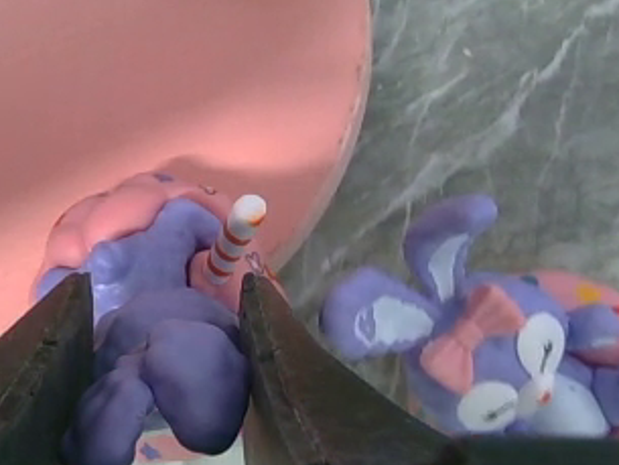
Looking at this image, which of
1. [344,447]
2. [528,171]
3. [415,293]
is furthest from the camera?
[528,171]

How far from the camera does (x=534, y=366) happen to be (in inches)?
6.75

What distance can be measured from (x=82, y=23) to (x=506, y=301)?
0.436 ft

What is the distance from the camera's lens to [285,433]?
0.262 ft

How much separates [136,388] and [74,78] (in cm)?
11.5

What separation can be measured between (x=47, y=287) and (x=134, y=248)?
2.1 cm

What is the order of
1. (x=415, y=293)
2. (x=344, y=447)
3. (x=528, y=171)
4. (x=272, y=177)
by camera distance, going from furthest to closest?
(x=528, y=171), (x=272, y=177), (x=415, y=293), (x=344, y=447)

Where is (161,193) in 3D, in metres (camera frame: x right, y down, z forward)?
(-0.033, -0.009, 0.175)

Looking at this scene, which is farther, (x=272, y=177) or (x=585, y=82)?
(x=585, y=82)

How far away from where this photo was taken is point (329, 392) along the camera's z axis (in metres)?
0.092

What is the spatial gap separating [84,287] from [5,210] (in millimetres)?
87

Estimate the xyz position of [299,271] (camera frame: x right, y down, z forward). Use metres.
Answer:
(-0.003, 0.011, 0.224)

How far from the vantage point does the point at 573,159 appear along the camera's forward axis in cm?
21.9

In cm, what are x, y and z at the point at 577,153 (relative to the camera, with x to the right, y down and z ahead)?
(6.9, -2.1, 21.9)

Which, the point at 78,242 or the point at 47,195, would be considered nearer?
the point at 78,242

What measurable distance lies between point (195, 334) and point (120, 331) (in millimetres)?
20

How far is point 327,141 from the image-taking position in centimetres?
20.0

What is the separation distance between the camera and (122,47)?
21.0 cm

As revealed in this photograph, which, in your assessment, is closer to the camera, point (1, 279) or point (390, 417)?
point (390, 417)

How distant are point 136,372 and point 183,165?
0.085 metres

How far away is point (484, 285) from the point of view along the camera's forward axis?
0.164 m

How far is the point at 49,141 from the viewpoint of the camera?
20.9cm

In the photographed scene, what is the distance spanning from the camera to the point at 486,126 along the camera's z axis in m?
0.223
